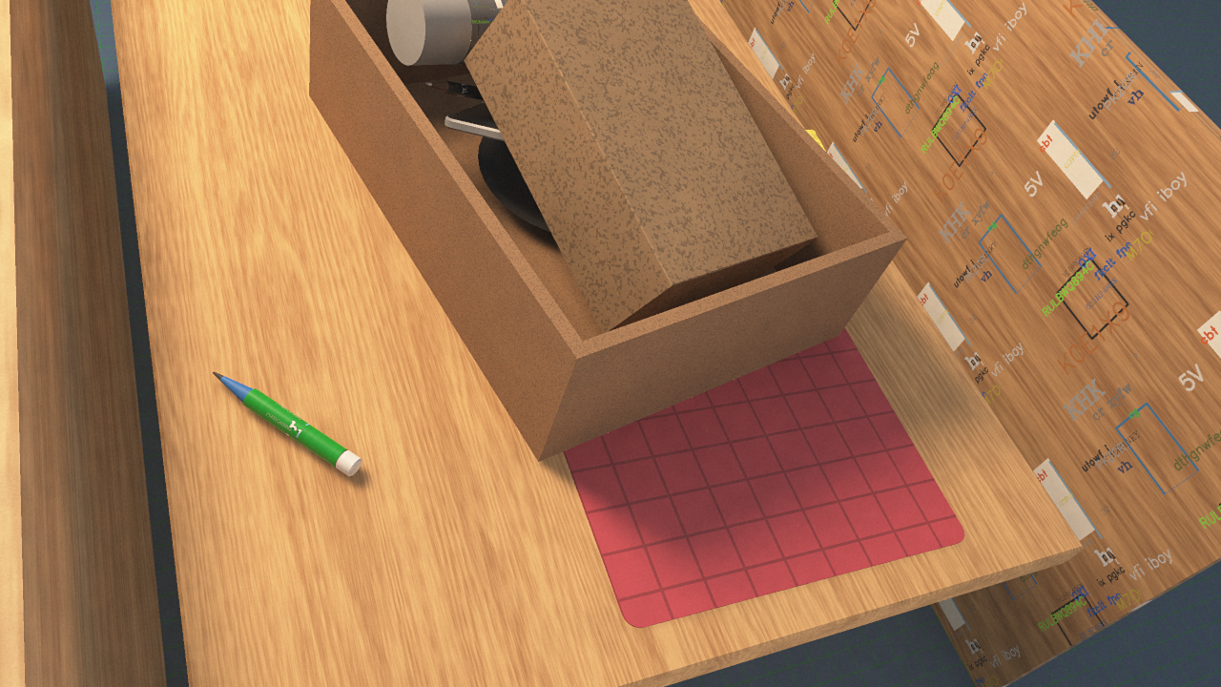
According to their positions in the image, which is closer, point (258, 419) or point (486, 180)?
point (258, 419)

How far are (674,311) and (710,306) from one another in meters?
0.03

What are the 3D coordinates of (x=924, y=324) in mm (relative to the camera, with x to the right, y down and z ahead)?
(279, -16, 843)

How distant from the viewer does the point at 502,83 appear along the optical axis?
0.70 meters

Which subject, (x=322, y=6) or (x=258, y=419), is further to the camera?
(x=322, y=6)

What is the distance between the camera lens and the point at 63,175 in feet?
2.47

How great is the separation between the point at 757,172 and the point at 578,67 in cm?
16.7

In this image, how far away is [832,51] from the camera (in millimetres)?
1450

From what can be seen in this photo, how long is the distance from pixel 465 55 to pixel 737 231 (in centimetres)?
25.2

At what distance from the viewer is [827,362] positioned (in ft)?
2.57

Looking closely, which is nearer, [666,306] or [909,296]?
[666,306]

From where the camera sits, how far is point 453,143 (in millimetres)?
827

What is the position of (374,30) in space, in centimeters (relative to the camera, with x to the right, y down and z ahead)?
(-19.7, -26.2, 79.4)

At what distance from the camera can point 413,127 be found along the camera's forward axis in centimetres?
66.0

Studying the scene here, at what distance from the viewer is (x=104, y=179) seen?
1.24m

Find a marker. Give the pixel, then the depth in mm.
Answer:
[294,426], 611 mm

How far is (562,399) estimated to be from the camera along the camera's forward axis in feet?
1.96

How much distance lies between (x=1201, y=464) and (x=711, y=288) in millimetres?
626
